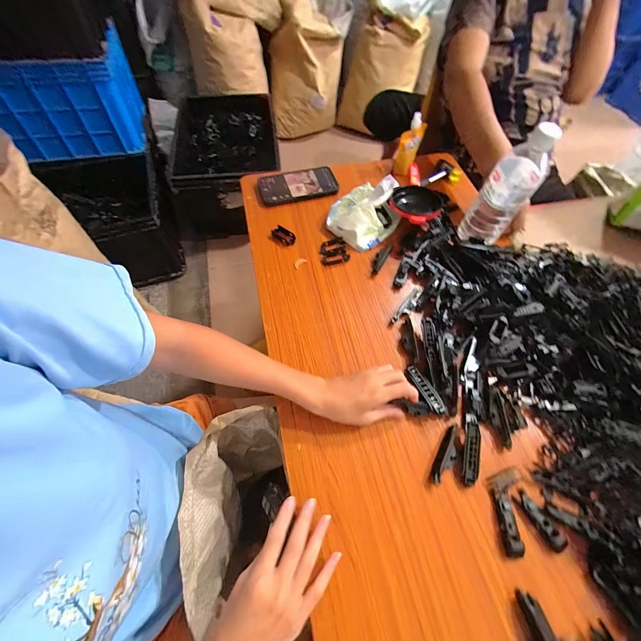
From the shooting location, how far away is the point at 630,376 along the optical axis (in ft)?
1.331

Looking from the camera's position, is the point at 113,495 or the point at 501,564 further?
the point at 501,564

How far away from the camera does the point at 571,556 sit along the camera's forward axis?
345 millimetres

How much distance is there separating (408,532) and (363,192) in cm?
53.1

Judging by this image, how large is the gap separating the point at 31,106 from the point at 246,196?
1168 mm

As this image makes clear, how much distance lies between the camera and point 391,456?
393 millimetres

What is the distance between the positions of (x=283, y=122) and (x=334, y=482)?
1991 mm

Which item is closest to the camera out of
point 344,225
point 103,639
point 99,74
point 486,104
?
point 103,639

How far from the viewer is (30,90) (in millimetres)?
1097

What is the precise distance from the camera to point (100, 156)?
4.181 ft

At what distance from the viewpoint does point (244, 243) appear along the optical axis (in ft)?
4.587

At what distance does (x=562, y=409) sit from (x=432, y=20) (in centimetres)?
185.3

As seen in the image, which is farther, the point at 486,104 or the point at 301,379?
the point at 486,104

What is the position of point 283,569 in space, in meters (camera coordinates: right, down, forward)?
(-0.037, 0.247, 0.299)

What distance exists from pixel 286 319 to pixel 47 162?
4.818 feet

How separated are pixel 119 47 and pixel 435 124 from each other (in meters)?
1.391

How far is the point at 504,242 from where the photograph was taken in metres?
0.596

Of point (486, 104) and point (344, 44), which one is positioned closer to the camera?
point (486, 104)

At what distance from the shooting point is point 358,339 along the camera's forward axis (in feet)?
1.556

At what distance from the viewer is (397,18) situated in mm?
1352

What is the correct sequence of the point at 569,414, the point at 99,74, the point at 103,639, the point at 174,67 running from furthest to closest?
the point at 174,67 → the point at 99,74 → the point at 569,414 → the point at 103,639

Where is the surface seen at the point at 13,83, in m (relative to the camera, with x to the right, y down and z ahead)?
(-1.088, -0.841, 1.070)

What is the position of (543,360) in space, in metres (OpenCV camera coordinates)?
(0.325, 0.058, 0.439)
